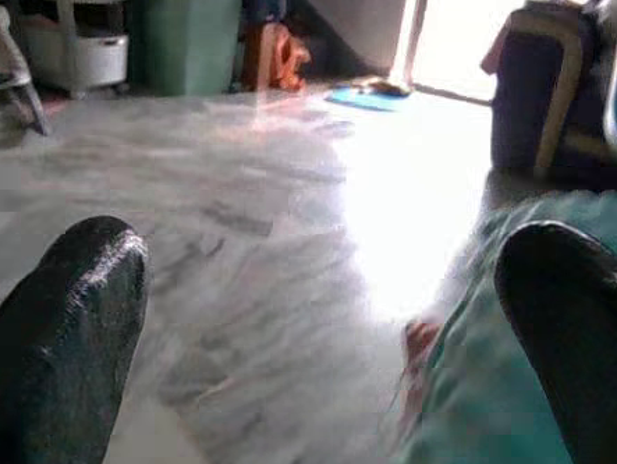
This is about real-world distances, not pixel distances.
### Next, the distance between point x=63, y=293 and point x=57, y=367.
1.2 cm

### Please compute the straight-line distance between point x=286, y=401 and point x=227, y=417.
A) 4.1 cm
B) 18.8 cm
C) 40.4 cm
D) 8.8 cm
D

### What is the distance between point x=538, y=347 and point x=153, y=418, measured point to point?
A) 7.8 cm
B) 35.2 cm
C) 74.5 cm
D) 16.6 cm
C

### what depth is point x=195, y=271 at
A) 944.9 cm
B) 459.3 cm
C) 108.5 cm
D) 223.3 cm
C

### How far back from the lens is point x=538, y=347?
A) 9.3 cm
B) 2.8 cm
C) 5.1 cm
A

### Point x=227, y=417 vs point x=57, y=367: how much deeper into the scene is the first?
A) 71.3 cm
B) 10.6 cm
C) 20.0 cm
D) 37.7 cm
A

